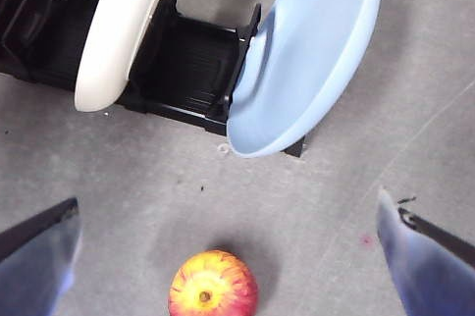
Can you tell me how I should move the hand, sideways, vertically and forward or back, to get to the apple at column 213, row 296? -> Should be 1.4 cm left, 17.0 cm down and 15.1 cm forward.
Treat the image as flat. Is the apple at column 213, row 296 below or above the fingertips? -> In the image, the apple at column 213, row 296 is below the fingertips.
